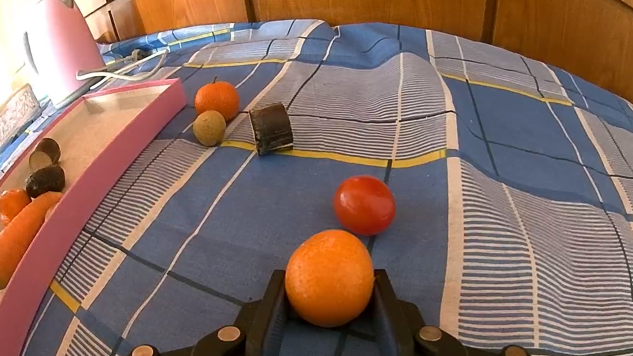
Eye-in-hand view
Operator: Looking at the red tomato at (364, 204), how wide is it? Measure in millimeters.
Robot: Something like 28 millimeters.
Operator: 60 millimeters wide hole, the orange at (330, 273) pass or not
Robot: yes
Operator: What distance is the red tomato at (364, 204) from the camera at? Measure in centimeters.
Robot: That's 13.1 centimeters.
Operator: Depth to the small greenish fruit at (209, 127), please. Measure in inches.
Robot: Approximately 7.8 inches.
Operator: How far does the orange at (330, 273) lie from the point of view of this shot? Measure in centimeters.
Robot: That's 9.7 centimeters.
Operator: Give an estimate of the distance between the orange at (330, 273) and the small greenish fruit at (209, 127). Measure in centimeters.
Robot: Roughly 15.5 centimeters.
